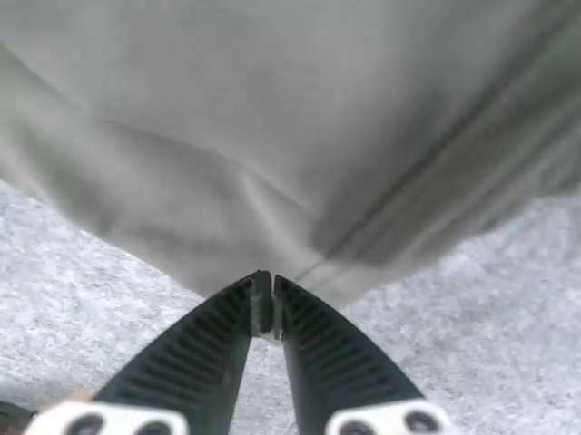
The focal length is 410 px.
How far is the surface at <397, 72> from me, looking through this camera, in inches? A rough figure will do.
Approximately 5in
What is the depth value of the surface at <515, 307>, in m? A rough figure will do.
Approximately 0.18m
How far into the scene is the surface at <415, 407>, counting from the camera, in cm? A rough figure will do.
Approximately 8cm
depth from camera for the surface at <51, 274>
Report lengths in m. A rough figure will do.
Approximately 0.20m
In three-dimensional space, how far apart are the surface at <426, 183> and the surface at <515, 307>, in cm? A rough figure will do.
Approximately 8cm
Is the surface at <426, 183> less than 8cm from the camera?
No
